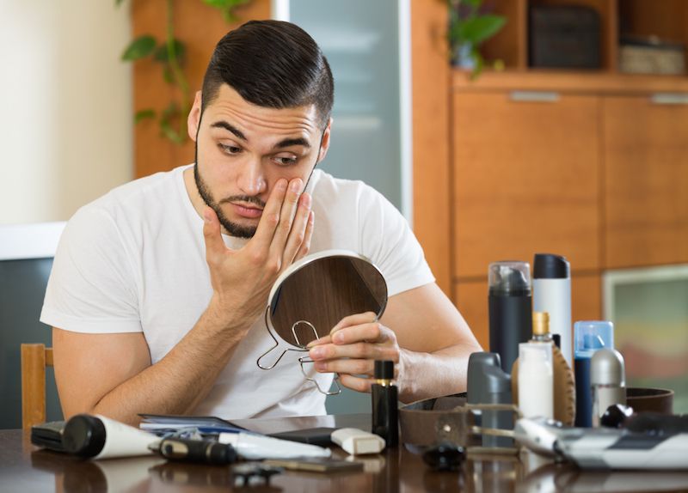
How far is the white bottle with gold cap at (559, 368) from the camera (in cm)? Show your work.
Edge pixels: (534, 311), (571, 425)
Physical span ≈ 14.0 cm
Apparent span = √((571 − 534)² + (425 − 311)²) = 120 px
Focal length ≈ 1490 px
Distance = focal length × physical span / apparent span = 1490 × 14.0 / 120 = 173.8 cm
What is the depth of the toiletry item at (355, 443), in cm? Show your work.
Edge pixels: (331, 441), (385, 441)
Physical span ≈ 6.3 cm
Apparent span = 385 − 331 = 54 px
Distance = focal length × physical span / apparent span = 1490 × 6.3 / 54 = 173.8 cm
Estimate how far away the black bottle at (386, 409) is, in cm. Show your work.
Edge pixels: (385, 360), (386, 447)
Physical span ≈ 10.6 cm
Apparent span = √((386 − 385)² + (447 − 360)²) = 87 px
Distance = focal length × physical span / apparent span = 1490 × 10.6 / 87 = 181.5 cm
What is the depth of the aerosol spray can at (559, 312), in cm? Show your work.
Edge pixels: (564, 257), (567, 365)
Physical span ≈ 13.4 cm
Apparent span = √((567 − 564)² + (365 − 257)²) = 108 px
Distance = focal length × physical span / apparent span = 1490 × 13.4 / 108 = 184.9 cm
